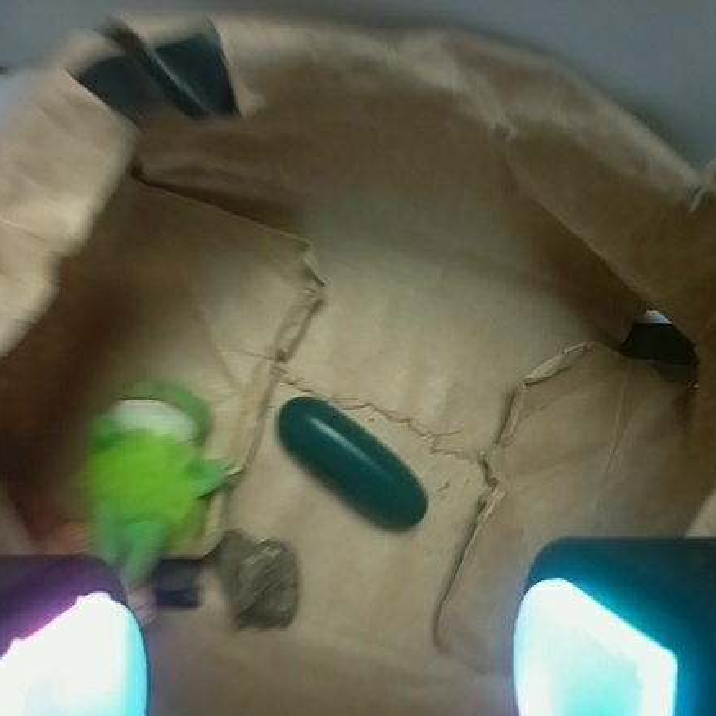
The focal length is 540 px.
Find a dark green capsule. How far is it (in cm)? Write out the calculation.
Location: (320, 435)
Edge pixels: (284, 408), (423, 517)
Size in pixels = √((423 − 284)² + (517 − 408)²) = 177 px
True size ≈ 7.2 cm
Depth = focal length × true size / size in pixels = 540 × 7.2 / 177 = 22.0 cm
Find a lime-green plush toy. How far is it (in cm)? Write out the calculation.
Location: (148, 475)
Edge pixels: (98, 417), (199, 534)
Size in pixels = √((199 − 98)² + (534 − 417)²) = 155 px
True size ≈ 5.5 cm
Depth = focal length × true size / size in pixels = 540 × 5.5 / 155 = 19.2 cm
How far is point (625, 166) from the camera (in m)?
0.16
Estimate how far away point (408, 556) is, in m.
0.23
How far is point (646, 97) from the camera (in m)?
0.16
